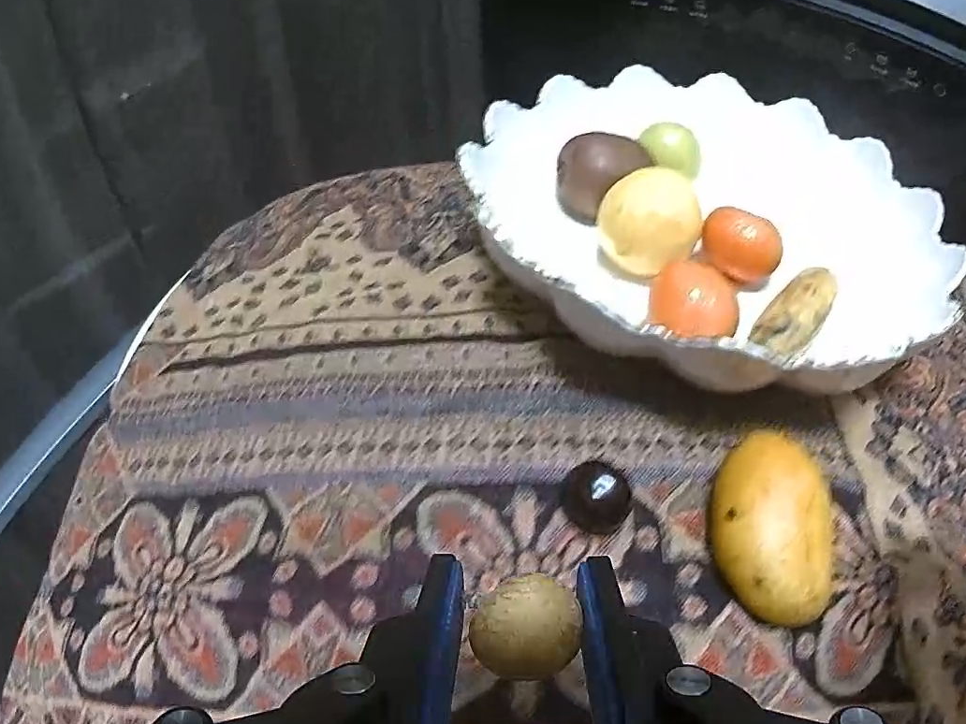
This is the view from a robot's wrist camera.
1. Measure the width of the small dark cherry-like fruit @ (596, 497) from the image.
2.8 cm.
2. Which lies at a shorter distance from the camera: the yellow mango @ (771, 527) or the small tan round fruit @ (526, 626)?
The small tan round fruit.
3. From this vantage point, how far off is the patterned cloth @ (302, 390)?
26.7 cm.
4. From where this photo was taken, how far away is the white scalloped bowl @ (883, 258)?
28.8 cm.
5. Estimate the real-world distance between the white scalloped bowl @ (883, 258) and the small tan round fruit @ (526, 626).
31.8 cm.
